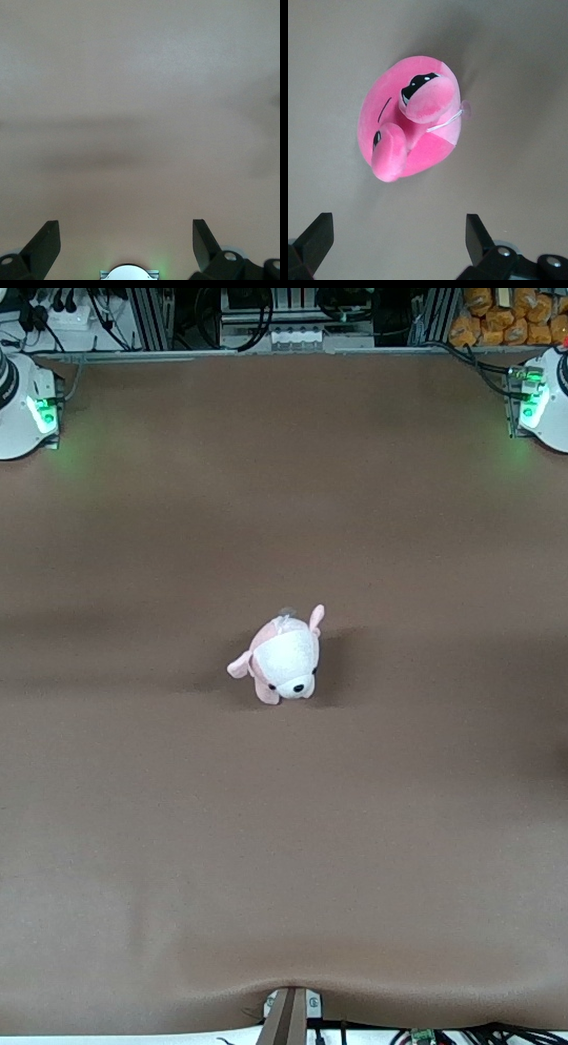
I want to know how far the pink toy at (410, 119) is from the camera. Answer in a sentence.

That's 22.2 cm.

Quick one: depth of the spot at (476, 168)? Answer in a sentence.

I'd say 43.9 cm.

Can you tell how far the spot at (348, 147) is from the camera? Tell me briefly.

41.2 cm or so.

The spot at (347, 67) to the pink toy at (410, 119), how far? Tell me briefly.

Approximately 22.6 cm.

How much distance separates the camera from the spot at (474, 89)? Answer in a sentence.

It's 40.6 cm away.

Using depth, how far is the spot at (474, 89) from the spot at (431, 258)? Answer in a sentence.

I'd say 35.6 cm.

